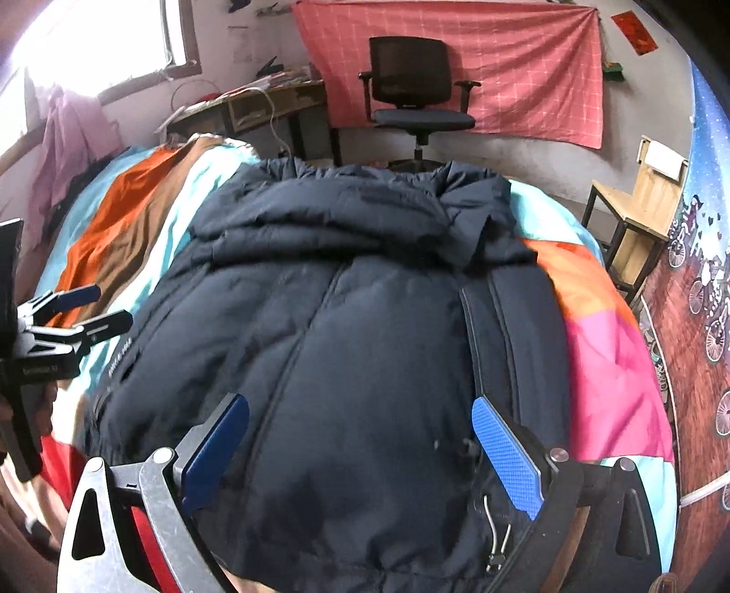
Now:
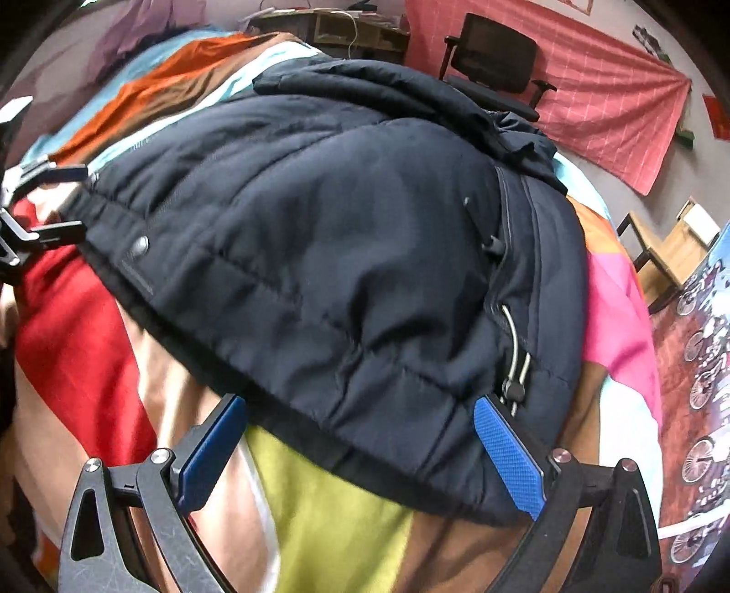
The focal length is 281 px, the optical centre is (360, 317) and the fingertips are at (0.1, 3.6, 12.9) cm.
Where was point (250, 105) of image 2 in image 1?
[198, 314]
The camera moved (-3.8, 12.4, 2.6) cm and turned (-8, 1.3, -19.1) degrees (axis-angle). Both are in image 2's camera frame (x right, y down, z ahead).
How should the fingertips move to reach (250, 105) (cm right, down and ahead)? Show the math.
Same point in image 1: (198, 314)
Lens distortion: too large to triangulate
Depth by eye ≈ 19.5 cm
Right of the camera ≈ -10.5 cm
Down from the camera ≈ -20.2 cm
Offset = (right, down, depth) − fingertips = (-10.5, -20.2, 19.5) − (0.1, 3.6, 12.9) = (-10.6, -23.8, 6.6) cm
Would the fingertips close on that exact spot? no
